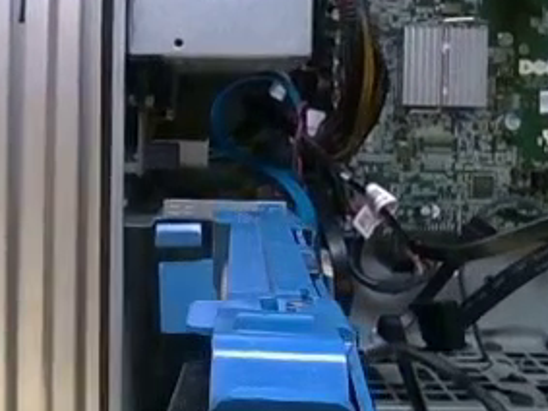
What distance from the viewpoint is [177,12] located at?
0.255 meters

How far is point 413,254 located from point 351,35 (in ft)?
0.448

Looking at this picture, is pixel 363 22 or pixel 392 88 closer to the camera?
pixel 363 22

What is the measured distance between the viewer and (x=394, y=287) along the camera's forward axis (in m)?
0.415

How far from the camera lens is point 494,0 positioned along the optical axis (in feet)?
1.338

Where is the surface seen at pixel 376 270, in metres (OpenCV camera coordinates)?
(0.055, 0.035, 0.425)

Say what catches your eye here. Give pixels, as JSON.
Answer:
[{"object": "loose black cables", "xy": [492, 264]}]

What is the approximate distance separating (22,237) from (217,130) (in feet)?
0.508

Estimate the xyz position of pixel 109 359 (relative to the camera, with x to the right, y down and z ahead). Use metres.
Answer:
(-0.057, 0.053, 0.262)

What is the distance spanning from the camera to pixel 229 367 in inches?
4.45

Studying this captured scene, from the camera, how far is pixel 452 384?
37.5 cm

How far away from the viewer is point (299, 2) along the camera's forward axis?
25.9cm

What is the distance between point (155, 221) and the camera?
27.1 centimetres

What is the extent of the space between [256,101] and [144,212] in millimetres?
84

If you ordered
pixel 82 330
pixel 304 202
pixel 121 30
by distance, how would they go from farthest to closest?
pixel 82 330
pixel 304 202
pixel 121 30

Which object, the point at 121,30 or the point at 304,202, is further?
the point at 304,202

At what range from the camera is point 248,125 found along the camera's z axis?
0.347m

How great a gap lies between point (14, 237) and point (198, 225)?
193mm
